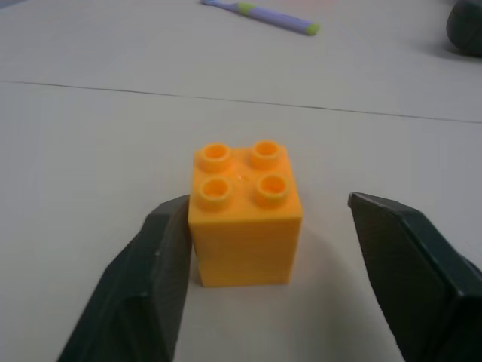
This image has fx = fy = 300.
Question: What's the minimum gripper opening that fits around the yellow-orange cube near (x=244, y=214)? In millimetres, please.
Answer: 31

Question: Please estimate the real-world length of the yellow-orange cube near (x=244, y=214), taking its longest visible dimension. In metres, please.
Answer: 0.048

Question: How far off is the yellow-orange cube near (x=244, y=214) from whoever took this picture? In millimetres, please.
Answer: 81

